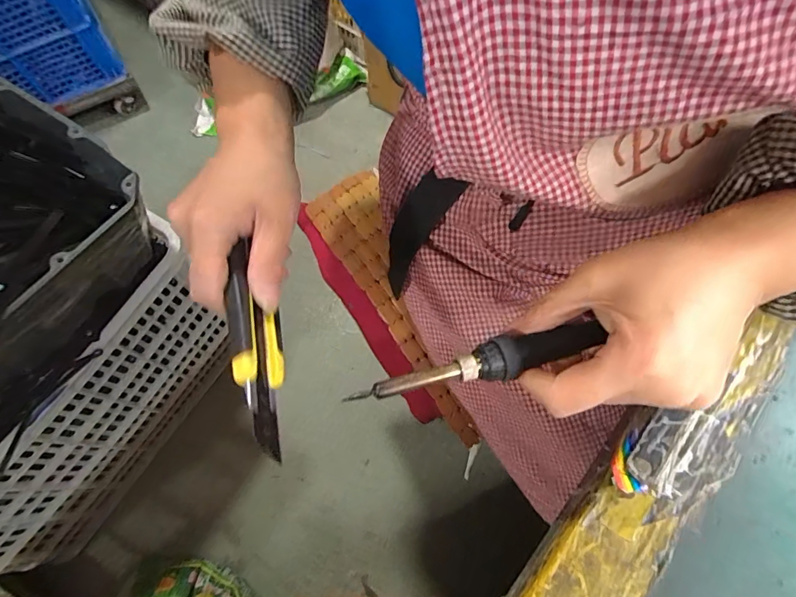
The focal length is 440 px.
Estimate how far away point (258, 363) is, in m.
0.230
